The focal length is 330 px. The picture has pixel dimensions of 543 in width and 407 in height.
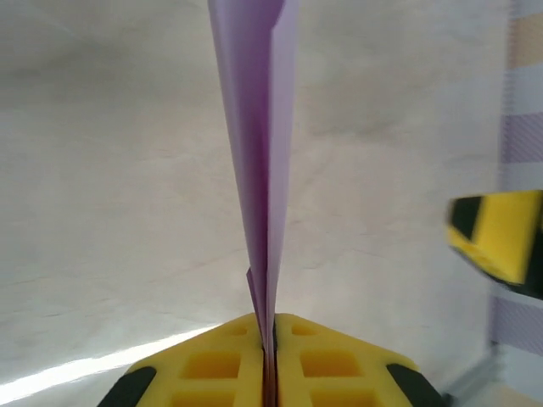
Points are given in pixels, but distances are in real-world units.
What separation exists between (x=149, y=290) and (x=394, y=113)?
0.315 m

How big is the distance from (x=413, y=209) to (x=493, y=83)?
0.976ft

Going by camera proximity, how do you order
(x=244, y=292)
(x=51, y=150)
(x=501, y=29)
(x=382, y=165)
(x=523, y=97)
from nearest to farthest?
(x=51, y=150) < (x=244, y=292) < (x=382, y=165) < (x=501, y=29) < (x=523, y=97)

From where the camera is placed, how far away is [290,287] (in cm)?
29.9

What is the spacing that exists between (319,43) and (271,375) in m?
0.296

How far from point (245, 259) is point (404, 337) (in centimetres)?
28.2

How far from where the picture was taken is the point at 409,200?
407 mm

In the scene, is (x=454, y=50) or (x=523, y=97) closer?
(x=454, y=50)

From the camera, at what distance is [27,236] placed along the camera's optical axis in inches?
7.07

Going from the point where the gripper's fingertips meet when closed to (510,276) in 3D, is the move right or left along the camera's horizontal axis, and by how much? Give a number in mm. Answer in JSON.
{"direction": "right", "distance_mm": 140}

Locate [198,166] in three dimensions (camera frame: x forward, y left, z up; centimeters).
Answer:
(23.7, 4.9, 2.7)

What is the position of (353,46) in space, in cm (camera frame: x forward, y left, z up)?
(32.5, -8.5, 15.5)

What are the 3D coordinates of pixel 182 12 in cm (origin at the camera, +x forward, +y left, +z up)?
(22.1, 5.6, 12.9)

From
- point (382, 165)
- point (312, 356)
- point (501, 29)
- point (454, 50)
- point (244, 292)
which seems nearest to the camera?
point (312, 356)

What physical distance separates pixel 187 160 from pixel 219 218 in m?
0.049

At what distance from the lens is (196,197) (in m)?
0.238

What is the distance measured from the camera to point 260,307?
68 millimetres

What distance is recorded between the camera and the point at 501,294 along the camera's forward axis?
61.5cm

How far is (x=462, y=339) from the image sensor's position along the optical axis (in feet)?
1.762

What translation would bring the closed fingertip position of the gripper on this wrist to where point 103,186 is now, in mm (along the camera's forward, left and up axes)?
(107, 100, 46)

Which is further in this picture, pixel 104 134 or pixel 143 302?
pixel 143 302

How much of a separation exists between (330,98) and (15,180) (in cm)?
25.2

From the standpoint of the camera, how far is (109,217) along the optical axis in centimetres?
20.4

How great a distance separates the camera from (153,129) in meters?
0.216

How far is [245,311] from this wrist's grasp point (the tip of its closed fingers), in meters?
0.187

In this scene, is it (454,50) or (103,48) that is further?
(454,50)

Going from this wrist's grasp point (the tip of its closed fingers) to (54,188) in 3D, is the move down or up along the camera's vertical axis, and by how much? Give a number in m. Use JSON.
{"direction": "up", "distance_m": 0.044}
